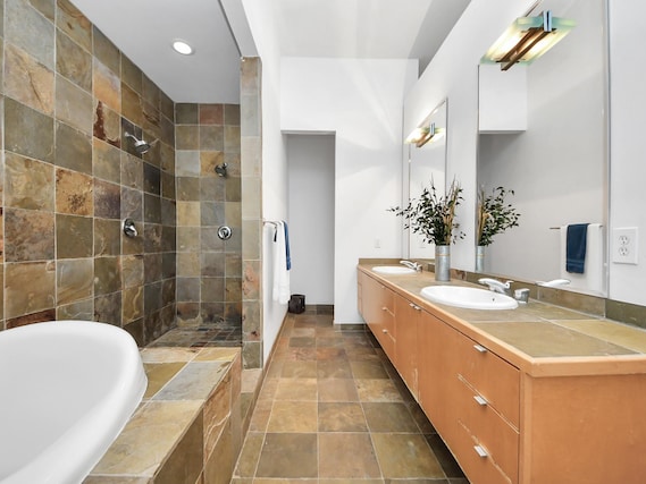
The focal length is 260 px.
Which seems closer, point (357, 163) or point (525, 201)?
point (525, 201)

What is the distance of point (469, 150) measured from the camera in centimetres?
176

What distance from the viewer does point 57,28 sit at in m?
1.53

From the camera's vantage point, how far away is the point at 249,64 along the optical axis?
1773 millimetres

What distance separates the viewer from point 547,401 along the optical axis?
2.14 feet

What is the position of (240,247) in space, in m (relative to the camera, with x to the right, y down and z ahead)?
(-0.92, 0.06, 2.85)

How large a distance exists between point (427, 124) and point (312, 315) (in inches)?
98.9

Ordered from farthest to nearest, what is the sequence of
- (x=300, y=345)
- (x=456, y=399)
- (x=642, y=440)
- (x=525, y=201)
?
(x=300, y=345) → (x=525, y=201) → (x=456, y=399) → (x=642, y=440)

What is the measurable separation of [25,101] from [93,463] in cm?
187

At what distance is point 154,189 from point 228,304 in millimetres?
1390

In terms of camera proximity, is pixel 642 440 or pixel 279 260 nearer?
pixel 642 440

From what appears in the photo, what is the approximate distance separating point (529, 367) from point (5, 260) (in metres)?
2.19

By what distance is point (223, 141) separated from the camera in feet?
9.11

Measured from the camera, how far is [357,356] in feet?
7.48

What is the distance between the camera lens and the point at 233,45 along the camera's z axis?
6.63 ft

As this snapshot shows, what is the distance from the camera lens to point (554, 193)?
117 cm

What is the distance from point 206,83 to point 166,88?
17.7 inches

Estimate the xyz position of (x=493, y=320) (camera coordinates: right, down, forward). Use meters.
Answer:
(0.61, 0.28, 0.95)

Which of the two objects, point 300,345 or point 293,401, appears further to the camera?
point 300,345

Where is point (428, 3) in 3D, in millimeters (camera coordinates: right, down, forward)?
(831, -1884, 2074)

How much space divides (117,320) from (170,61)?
2.19m

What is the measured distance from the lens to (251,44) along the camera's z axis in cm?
164

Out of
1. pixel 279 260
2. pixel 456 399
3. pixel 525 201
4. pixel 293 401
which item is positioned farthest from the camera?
pixel 279 260
